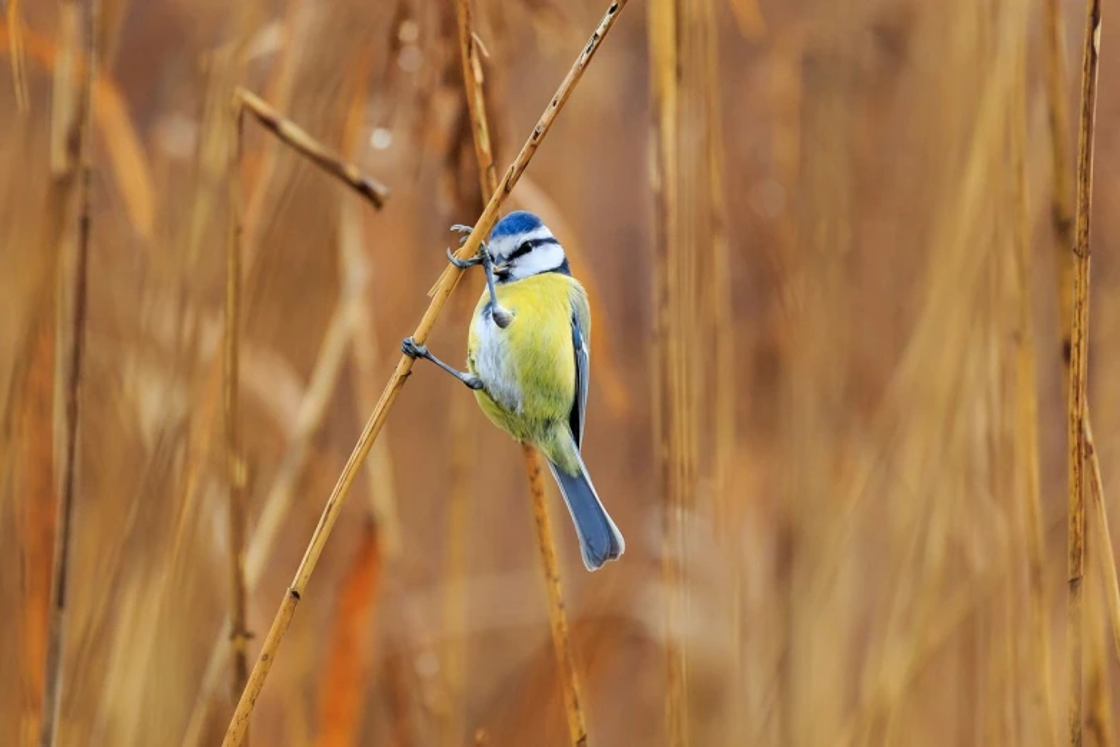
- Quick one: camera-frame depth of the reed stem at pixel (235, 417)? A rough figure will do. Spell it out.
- Four hundred eighty-eight millimetres.
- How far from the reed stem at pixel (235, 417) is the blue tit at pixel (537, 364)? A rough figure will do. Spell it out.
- One hundred nine millimetres.
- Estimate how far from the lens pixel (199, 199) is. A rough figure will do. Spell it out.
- Five hundred nineteen millimetres.
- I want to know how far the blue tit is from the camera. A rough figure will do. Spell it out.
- Five hundred forty-five millimetres.
